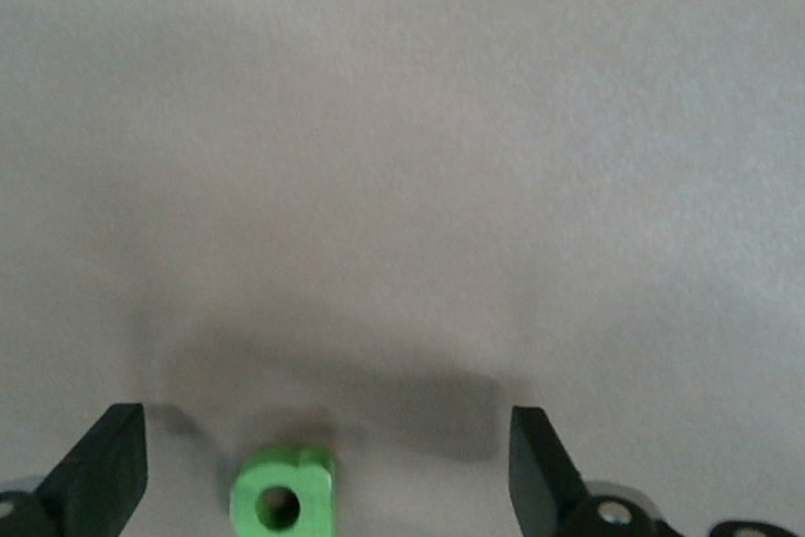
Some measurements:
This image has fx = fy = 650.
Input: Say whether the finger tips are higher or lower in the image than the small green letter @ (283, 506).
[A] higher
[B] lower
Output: A
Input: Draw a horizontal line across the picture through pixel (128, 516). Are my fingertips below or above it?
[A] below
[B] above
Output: B
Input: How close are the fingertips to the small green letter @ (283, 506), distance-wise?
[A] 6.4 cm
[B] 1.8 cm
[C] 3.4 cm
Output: B
